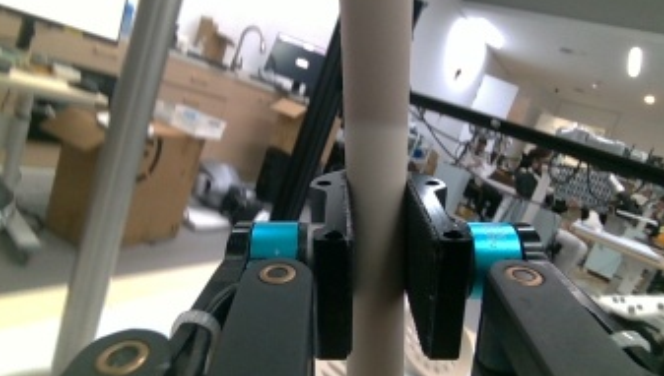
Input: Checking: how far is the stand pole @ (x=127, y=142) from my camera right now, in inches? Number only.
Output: 8.5
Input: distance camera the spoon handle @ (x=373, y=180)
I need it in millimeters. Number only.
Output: 95
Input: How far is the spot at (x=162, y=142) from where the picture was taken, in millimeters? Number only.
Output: 1759
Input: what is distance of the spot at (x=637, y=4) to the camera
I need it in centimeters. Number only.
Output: 476.7
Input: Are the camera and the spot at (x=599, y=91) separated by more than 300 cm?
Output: yes
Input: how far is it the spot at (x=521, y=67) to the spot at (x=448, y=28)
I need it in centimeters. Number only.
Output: 122.4
